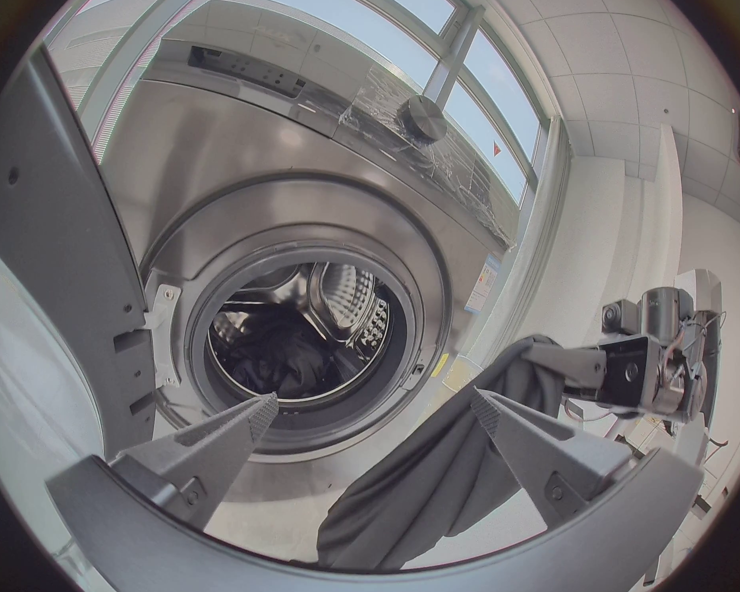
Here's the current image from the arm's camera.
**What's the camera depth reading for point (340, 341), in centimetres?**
Around 62.8 centimetres

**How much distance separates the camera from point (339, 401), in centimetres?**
Around 37.1 centimetres

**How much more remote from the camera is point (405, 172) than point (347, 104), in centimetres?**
Around 5.9 centimetres

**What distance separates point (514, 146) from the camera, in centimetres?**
Around 126.8 centimetres

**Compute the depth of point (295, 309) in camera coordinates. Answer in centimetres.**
Around 51.2 centimetres

